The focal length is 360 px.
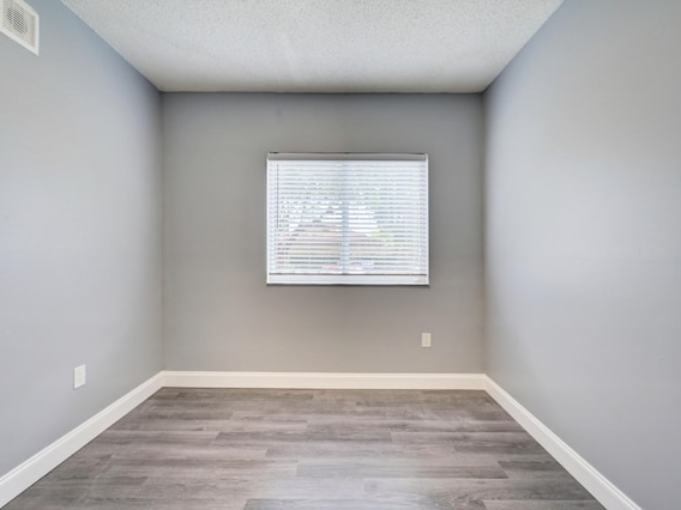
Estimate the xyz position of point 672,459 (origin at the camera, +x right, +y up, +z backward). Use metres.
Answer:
(1.24, -0.76, -1.38)

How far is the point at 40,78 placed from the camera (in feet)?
5.97

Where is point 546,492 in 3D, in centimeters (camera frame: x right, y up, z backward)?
(101, -117, -179)

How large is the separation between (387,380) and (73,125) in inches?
113

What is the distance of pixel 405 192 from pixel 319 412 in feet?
6.23

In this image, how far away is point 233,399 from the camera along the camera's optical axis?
2.83m

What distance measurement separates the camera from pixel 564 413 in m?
2.03

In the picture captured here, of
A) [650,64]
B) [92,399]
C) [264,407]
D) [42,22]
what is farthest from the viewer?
[264,407]

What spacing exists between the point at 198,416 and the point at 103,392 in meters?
0.64

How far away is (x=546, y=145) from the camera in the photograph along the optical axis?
7.22 feet

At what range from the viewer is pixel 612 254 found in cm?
167

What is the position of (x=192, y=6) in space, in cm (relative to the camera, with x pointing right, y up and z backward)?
(-84, 140, -200)

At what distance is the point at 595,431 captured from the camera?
70.0 inches

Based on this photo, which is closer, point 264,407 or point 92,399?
point 92,399

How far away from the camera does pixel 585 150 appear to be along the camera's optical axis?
186 cm

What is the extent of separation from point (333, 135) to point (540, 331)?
2138mm

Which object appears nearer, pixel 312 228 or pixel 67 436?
pixel 67 436

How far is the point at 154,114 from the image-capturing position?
2.96 meters

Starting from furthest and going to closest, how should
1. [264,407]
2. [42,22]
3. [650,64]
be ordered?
1. [264,407]
2. [42,22]
3. [650,64]

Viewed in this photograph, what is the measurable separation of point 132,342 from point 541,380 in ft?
9.32

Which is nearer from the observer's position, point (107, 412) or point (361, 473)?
point (361, 473)

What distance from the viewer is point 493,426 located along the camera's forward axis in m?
2.45

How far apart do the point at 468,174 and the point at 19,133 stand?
3.02m
